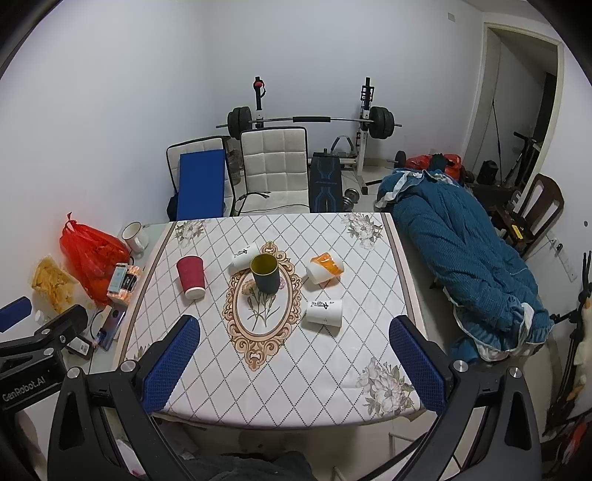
> Less than 100 centimeters from the camera: is that where the red ribbed paper cup at pixel x=191, y=276 is?
yes
> Less than 70 centimeters from the camera: is that where point x=136, y=162 is?
no
> Less than 100 centimeters from the camera: is that where point x=302, y=333 is?
yes
> Less than 5 centimeters from the camera: is that where point x=191, y=323 is?
no
> Less than 60 centimeters from the camera: is that where point x=162, y=139 is?
no
